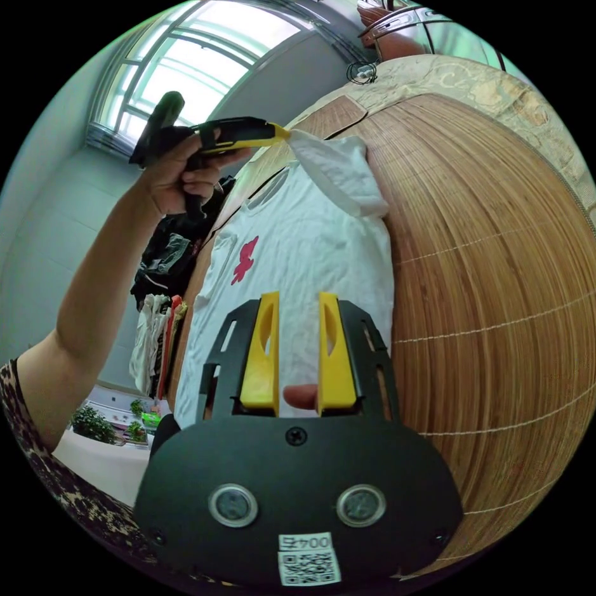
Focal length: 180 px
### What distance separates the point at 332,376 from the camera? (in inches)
roughly 2.7 inches

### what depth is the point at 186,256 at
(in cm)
roughly 94.1 centimeters

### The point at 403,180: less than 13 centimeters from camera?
no

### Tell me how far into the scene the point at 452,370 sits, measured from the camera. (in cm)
roughly 9.6 centimeters

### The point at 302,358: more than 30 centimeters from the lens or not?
no

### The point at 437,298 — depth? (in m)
roughly 0.123 meters

